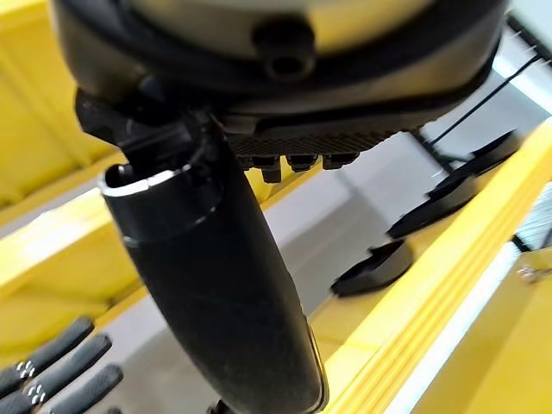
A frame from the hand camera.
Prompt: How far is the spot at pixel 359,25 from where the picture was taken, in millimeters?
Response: 47 millimeters

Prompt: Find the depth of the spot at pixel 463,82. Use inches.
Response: 2.2 inches

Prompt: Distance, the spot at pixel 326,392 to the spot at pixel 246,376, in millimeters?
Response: 41 millimeters

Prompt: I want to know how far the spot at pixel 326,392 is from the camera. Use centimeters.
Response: 9.8 centimeters

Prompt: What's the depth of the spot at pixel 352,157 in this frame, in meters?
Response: 0.098 meters

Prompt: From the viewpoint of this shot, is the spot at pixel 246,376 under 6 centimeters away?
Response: no

